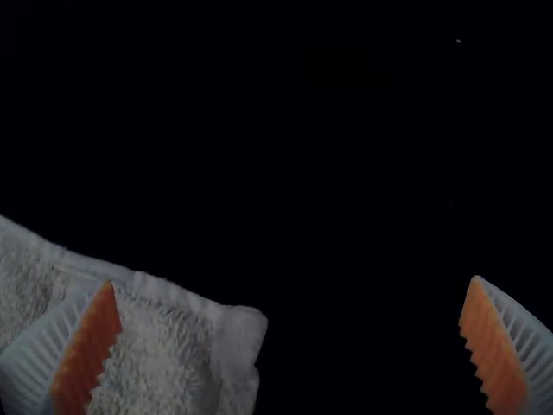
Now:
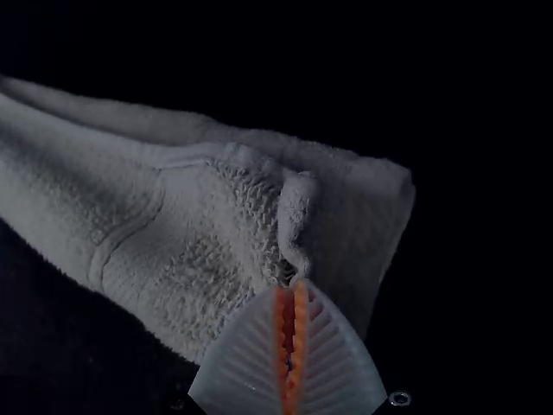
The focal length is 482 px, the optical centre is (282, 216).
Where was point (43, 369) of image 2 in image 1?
out of view
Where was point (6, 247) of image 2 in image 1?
out of view
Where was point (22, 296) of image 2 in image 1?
out of view
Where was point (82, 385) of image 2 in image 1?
out of view
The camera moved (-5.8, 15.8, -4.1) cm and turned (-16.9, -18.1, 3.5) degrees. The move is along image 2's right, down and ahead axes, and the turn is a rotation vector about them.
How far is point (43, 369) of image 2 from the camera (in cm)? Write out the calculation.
Match in image 1: out of view, so can't triangulate
Estimated depth: about 24.5 cm
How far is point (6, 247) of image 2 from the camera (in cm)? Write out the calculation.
Match in image 1: out of view, so can't triangulate
Estimated depth: about 28.1 cm
